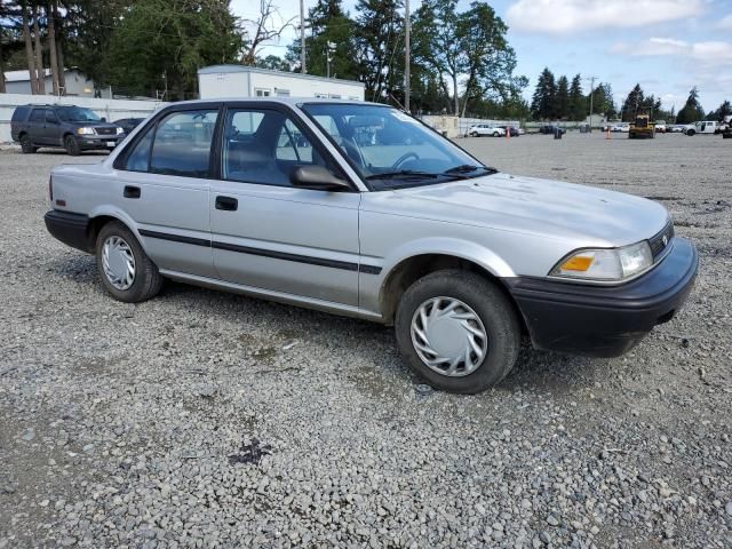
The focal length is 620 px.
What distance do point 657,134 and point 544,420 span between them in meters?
76.1

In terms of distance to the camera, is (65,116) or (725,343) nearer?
(725,343)

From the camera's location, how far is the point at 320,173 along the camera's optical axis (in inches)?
139

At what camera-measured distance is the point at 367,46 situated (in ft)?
256

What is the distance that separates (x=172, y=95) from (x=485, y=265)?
5487 centimetres

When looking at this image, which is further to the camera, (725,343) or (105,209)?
(105,209)

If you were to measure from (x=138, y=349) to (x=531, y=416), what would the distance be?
2.56m

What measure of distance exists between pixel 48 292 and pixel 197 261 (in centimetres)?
190

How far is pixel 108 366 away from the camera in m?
3.87

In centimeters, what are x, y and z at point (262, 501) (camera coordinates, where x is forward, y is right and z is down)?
(256, -43, 94)

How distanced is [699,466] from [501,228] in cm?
139

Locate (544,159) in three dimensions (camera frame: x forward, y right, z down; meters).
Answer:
(22.08, 6.37, -4.09)

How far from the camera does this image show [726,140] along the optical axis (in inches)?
1687

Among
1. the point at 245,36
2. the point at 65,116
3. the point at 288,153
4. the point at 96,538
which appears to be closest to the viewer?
the point at 96,538

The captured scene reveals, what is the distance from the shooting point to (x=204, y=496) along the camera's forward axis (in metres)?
2.59

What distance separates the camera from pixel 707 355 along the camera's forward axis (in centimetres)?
392

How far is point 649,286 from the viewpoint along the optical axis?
120 inches

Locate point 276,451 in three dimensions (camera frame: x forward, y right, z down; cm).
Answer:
(292, -42, 83)

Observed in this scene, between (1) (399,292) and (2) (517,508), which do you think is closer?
(2) (517,508)

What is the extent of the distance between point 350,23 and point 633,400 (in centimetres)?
8064

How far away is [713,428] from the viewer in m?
3.06

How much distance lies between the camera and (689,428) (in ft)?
10.1

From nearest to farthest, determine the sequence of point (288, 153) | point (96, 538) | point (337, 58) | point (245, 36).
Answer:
1. point (96, 538)
2. point (288, 153)
3. point (245, 36)
4. point (337, 58)
